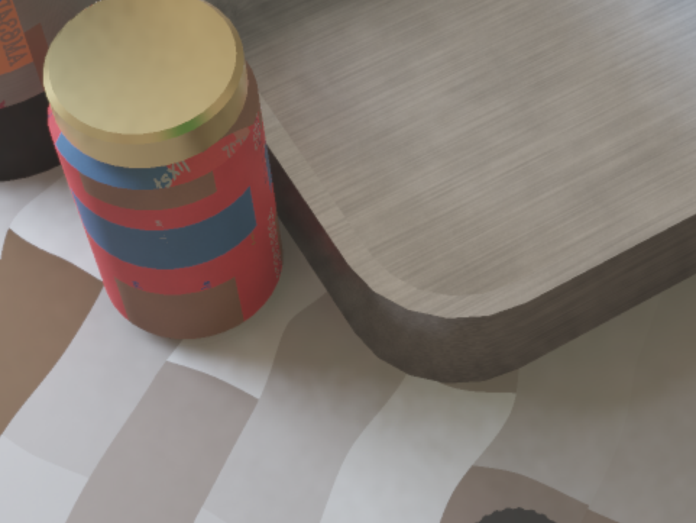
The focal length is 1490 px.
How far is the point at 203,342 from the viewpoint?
0.505 m

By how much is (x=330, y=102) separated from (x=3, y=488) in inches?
7.24

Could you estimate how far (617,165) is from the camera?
533 mm

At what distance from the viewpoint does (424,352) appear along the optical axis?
0.479 metres

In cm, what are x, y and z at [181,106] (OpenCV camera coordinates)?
(-4.6, -4.3, 41.7)

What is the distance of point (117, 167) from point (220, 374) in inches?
3.89

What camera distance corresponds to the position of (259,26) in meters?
0.576

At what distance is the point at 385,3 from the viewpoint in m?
0.580

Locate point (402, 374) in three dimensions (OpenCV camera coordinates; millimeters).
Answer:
(18, 37, 495)

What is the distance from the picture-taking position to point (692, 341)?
49.6 cm

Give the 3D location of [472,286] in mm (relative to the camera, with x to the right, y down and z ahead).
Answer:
(43, 8, 508)

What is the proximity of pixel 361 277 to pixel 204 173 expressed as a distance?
0.215 feet

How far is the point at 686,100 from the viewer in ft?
1.796

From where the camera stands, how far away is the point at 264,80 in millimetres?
562

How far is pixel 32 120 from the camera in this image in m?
0.523
